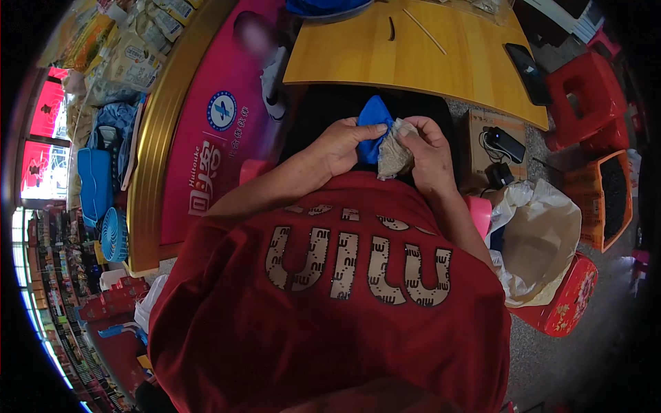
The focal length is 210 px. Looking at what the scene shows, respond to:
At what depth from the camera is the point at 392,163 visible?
0.28 metres

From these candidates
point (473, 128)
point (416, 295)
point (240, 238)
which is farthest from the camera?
point (473, 128)

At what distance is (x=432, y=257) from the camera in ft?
0.55

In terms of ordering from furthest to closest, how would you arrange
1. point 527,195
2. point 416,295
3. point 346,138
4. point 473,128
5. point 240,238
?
point 473,128 > point 527,195 > point 346,138 > point 240,238 > point 416,295

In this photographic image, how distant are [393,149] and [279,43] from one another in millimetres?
491

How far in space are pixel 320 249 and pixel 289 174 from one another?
0.14m

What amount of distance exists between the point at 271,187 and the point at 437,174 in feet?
0.70

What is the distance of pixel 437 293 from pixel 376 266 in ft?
0.19

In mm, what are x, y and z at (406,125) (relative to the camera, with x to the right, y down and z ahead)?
(99, -95, 259)

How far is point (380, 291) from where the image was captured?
0.15 meters

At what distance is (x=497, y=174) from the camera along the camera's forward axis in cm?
54.1

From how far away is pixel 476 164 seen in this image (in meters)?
0.59

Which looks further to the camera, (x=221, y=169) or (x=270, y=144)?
(x=270, y=144)

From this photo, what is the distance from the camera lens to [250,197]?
269 mm

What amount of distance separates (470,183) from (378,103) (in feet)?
1.80

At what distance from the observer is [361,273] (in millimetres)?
159

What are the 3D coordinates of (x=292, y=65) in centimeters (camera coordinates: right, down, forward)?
(-8.7, -28.8, 39.4)

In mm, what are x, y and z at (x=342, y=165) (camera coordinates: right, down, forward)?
(14, -43, 291)

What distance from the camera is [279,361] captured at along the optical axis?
0.11 meters

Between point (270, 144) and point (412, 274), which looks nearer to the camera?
point (412, 274)

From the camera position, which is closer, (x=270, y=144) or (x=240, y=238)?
(x=240, y=238)

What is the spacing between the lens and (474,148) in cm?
59.9

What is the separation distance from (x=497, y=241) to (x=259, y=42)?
1055 mm
